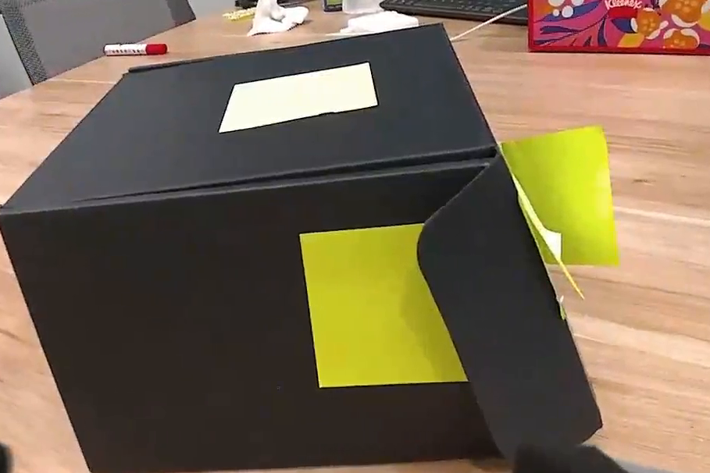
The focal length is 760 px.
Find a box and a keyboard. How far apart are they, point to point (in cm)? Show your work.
Box: pixel (308, 285), depth: about 31.8 cm
Keyboard: pixel (447, 0), depth: about 119.4 cm
Difference across the image: about 49.8 cm
Depth difference = 119.4 - 31.8 = 87.6 cm
Total distance = sqrt(difference across the image^2 + depth difference^2) = sqrt(49.8^2 + 87.6^2) = 100.8 cm
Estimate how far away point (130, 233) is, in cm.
31.5
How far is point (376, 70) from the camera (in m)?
0.404
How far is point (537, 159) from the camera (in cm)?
41.7
